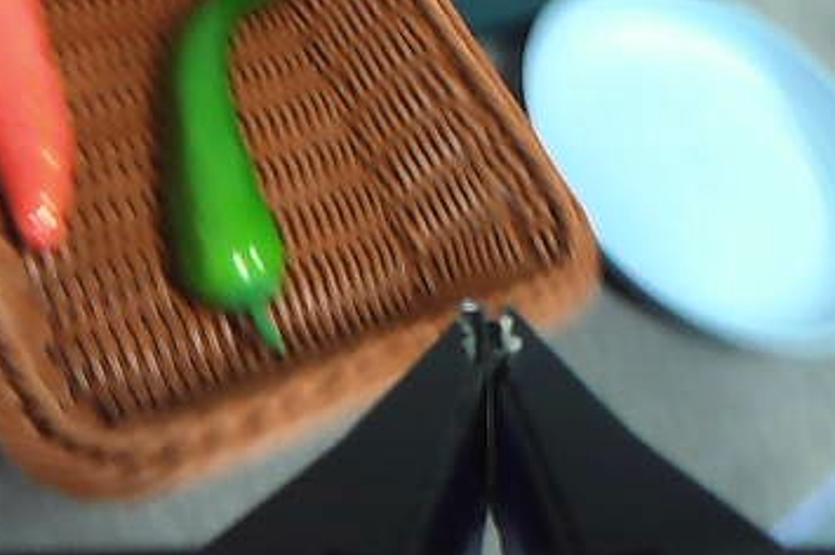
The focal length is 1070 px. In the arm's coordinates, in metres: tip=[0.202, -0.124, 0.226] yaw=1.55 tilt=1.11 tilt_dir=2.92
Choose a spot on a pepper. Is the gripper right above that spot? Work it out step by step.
Pepper: pixel (222, 179)
Going straight down, the gripper lands: below the image
Gap right in the image ≈ -0.023 m
Gap up in the image ≈ 0.144 m
Image right, in the arm's axes = (cos(yaw), sin(yaw)) = (cos(1.55), sin(1.55)) = (0.021, 1.000)
Image up, in the arm's axes = (-sin(yaw), cos(yaw)) = (-1.000, 0.021)
Move = gap right * image right + gap up * image up = -0.023 * (0.021, 1.000) + 0.144 * (-1.000, 0.021) = (-0.144, -0.020) m
New position = tip + move = (0.202, -0.124) + (-0.144, -0.020) = (0.058, -0.144) m
Length of the move = sqrt((-0.144)^2 + (-0.020)^2) = 0.145 m
Lined up (within 0.02 m)? 0.145 >= 0.02, so no
